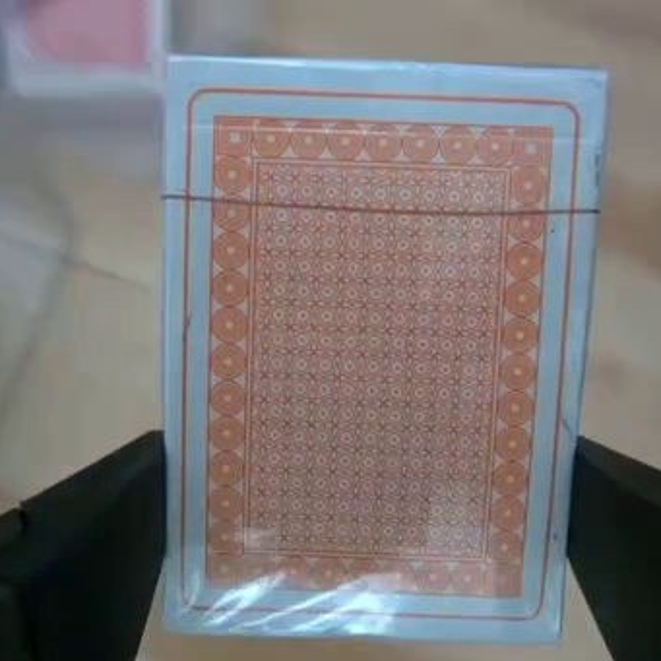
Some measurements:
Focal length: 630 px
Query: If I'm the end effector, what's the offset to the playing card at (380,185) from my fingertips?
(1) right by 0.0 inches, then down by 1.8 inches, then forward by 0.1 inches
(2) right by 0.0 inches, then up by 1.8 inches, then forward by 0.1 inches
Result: (2) right by 0.0 inches, then up by 1.8 inches, then forward by 0.1 inches
